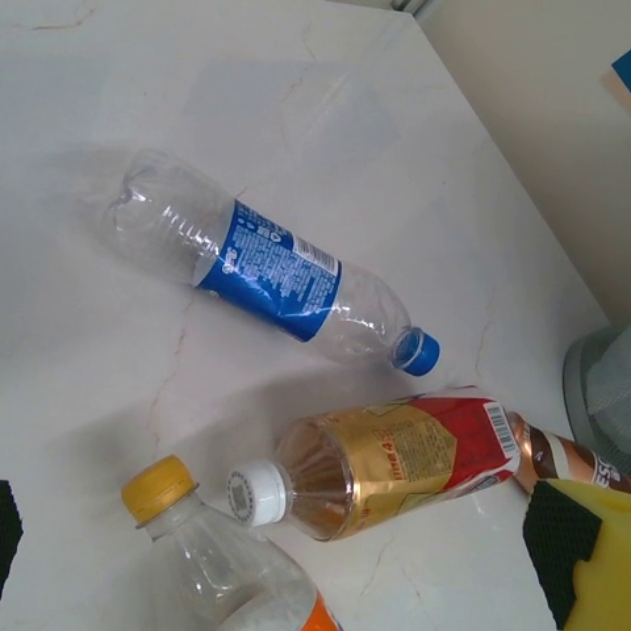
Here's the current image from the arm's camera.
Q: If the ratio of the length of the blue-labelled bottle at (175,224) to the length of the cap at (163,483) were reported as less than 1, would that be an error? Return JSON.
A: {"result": "yes"}
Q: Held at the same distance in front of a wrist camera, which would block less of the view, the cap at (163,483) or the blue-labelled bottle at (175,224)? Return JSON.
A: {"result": "the cap"}
